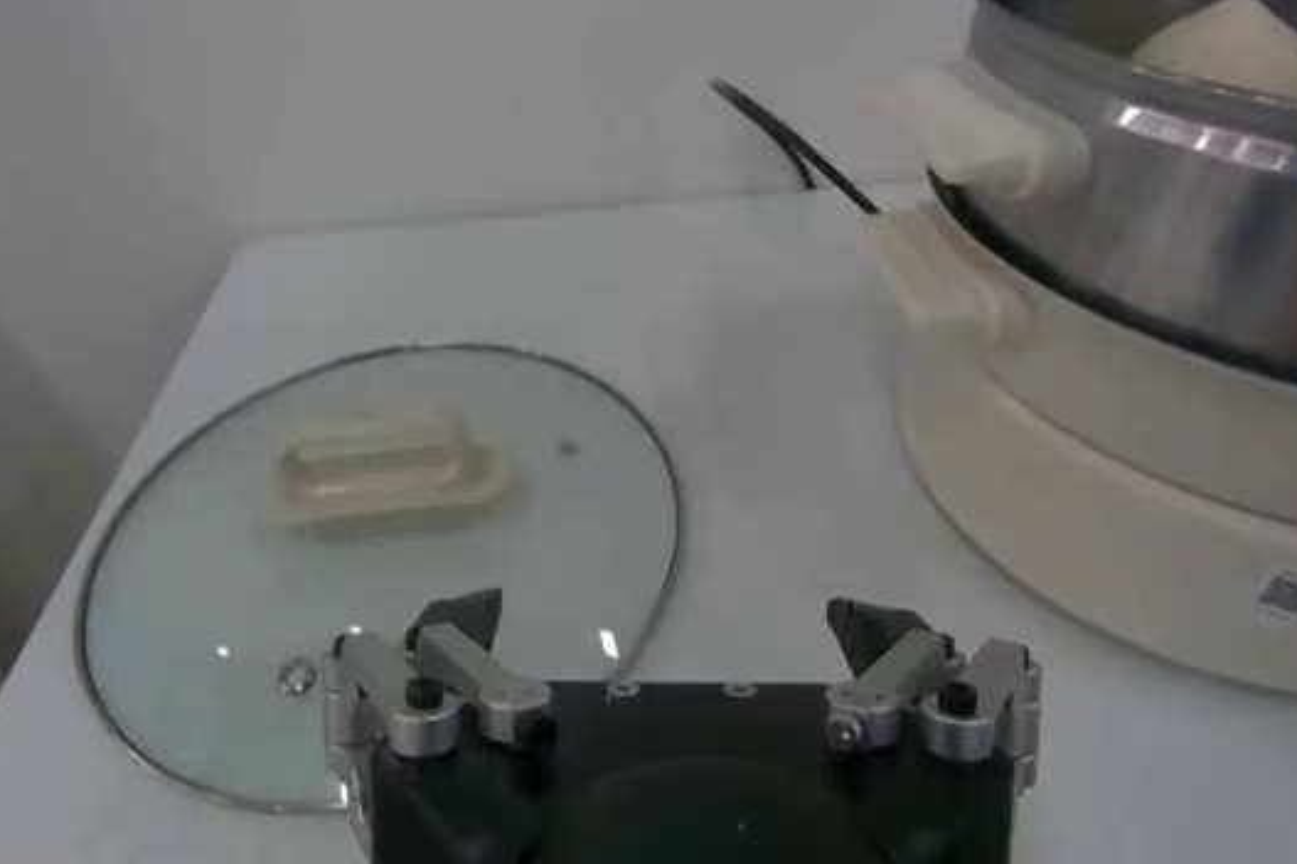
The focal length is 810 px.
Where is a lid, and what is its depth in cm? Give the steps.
Position in the image: (222, 589)
Edges: (91, 699), (651, 432)
Span in the image = √((651 − 91)² + (699 − 432)²) = 620 px
Real span ≈ 28.4 cm
Depth = focal length × real span ÷ span in the image = 810 × 28.4 ÷ 620 = 37.1 cm
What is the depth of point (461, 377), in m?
0.485
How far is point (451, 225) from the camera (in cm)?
64.3
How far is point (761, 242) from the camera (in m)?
0.613
